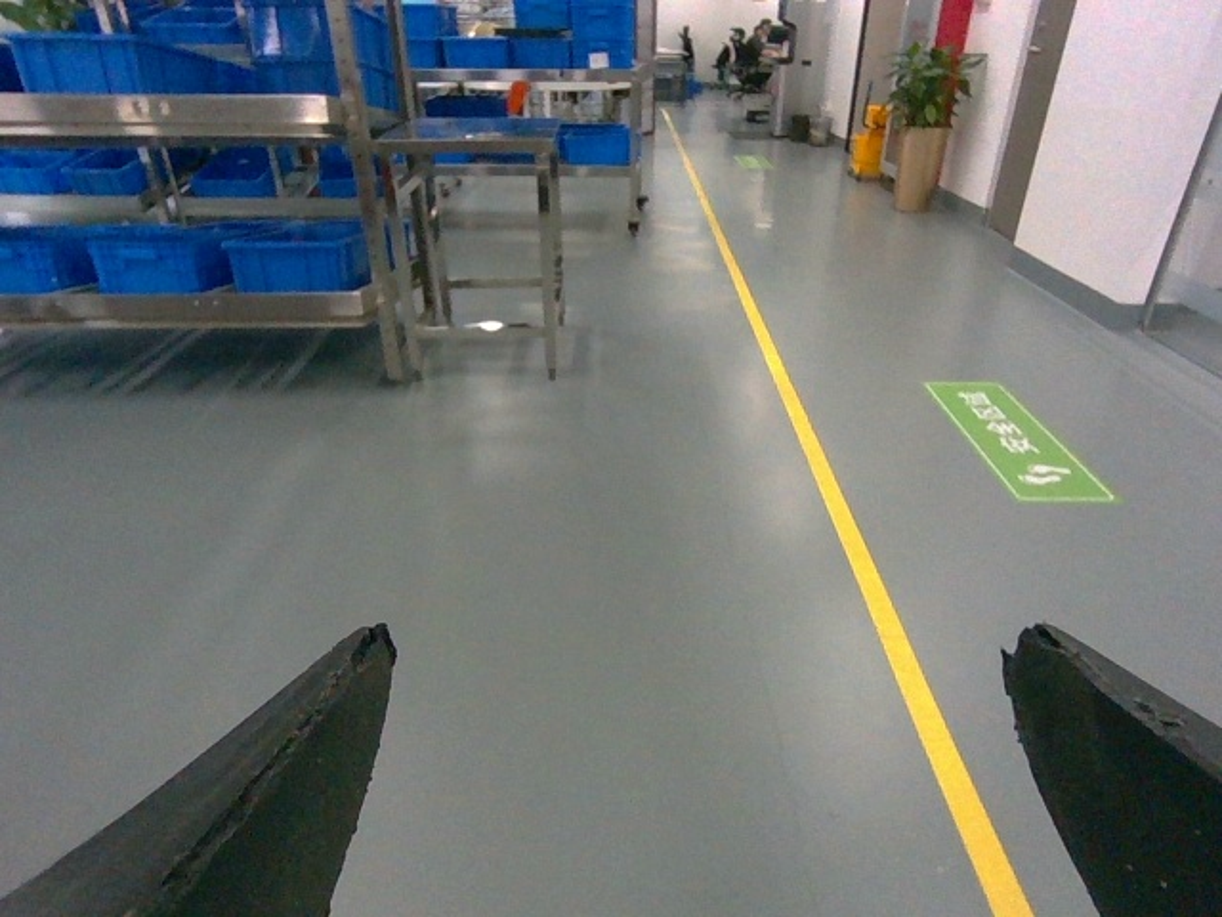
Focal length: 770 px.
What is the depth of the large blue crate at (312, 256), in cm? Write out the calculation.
Actual size ≈ 40.5 cm
Edge pixels: (228, 256), (367, 256)
Size in the image = 367 - 228 = 139 px
Depth = focal length × actual size / size in the image = 770 × 40.5 / 139 = 224.4 cm
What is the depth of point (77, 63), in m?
2.04
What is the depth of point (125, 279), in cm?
234.3
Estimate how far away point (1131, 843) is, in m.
0.08
